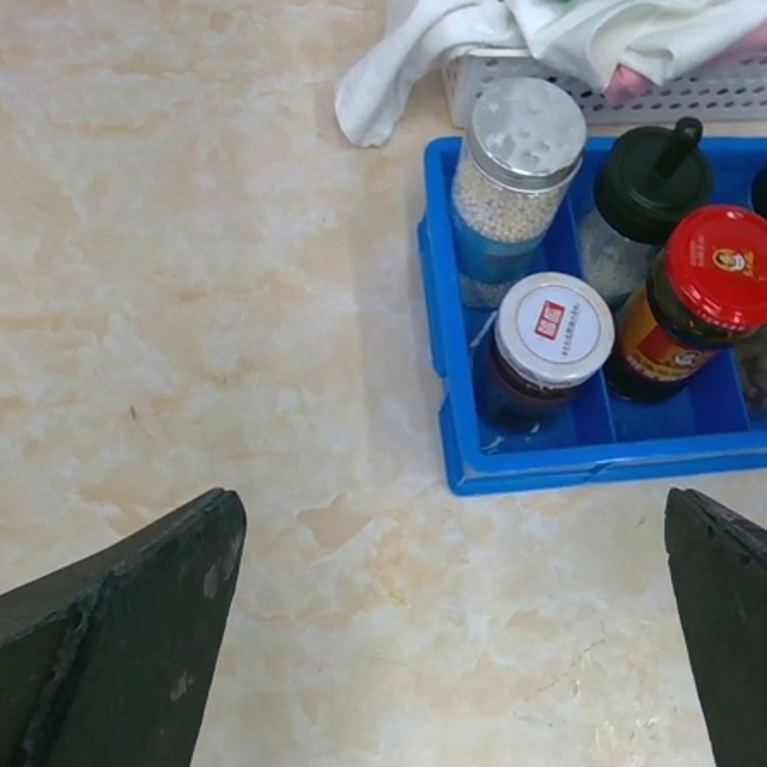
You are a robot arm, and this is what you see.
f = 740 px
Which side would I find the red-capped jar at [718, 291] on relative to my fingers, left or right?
Right.
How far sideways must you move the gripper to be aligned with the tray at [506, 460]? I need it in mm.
Right by 27 mm.
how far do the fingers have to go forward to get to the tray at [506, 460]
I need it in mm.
140 mm.
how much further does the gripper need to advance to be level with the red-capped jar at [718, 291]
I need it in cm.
19.0 cm.
